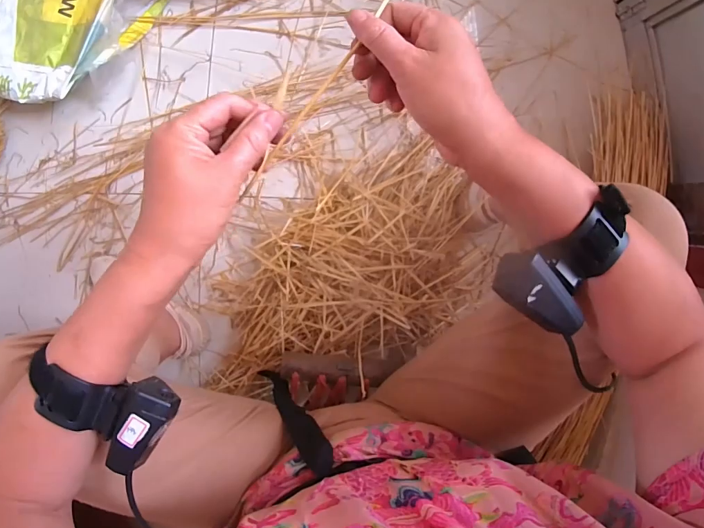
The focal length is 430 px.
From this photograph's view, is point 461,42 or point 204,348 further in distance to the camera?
point 204,348

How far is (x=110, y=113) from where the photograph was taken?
631mm

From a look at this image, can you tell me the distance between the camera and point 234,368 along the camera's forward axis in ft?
2.095

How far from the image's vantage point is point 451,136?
23.3 centimetres

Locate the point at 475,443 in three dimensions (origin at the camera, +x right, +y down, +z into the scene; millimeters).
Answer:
(133, 187, 406)

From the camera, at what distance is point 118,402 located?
228 millimetres

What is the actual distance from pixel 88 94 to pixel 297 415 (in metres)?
0.644

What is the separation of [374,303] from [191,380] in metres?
0.342

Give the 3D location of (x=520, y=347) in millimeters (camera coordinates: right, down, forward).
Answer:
(156, 77, 365)

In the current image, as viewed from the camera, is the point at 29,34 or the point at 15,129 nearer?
the point at 29,34

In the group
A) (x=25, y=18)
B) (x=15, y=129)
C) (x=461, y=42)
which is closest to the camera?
(x=461, y=42)

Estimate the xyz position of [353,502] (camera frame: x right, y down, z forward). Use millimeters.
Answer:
(6, 168, 268)

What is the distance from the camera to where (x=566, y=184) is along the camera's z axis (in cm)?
22.7

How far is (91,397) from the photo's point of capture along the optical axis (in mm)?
218

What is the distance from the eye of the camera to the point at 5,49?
19.14 inches

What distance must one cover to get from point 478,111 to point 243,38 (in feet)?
1.934

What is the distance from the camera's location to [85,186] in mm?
629

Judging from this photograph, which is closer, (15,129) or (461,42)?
(461,42)

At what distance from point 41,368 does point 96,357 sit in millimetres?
40

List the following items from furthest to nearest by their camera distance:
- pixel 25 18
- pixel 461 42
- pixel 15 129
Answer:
pixel 15 129 > pixel 25 18 > pixel 461 42

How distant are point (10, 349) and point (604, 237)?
0.437m

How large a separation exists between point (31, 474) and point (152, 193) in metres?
0.196

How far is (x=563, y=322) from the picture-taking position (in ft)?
0.851
